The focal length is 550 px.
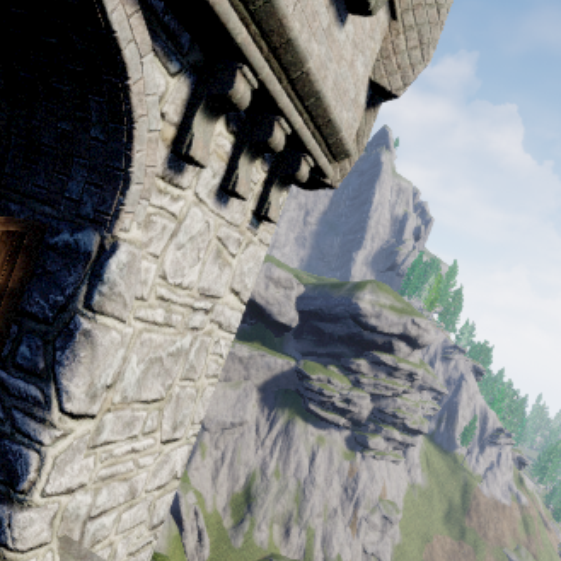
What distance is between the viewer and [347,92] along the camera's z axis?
6504mm

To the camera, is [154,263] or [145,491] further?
[145,491]

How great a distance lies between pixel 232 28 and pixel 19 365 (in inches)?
120

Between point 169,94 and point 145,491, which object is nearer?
point 169,94

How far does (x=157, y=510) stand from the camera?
22.0 feet

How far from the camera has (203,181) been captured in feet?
17.0

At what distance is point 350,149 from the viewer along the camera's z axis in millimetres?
7128

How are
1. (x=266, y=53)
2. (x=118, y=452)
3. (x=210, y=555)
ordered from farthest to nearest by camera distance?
(x=210, y=555) > (x=118, y=452) > (x=266, y=53)

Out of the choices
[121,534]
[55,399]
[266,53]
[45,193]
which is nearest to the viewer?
[55,399]

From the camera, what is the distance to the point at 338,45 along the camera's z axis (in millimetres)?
5786

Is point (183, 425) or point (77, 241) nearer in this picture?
point (77, 241)

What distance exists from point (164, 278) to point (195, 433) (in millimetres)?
2799

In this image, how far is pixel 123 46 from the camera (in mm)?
3558

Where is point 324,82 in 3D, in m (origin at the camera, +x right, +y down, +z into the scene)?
(0.43, -2.03, 5.79)

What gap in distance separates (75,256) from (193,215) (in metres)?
1.34

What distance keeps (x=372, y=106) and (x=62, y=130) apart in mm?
4435

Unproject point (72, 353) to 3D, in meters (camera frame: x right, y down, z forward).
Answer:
(-1.61, 0.57, 4.09)

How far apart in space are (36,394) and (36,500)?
82 cm

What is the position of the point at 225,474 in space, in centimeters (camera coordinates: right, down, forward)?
(-796, 2755, 7538)

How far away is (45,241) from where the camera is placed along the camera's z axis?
430 cm

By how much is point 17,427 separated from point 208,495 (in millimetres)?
74436

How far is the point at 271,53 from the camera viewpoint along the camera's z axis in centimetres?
475

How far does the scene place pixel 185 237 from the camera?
5.19 meters
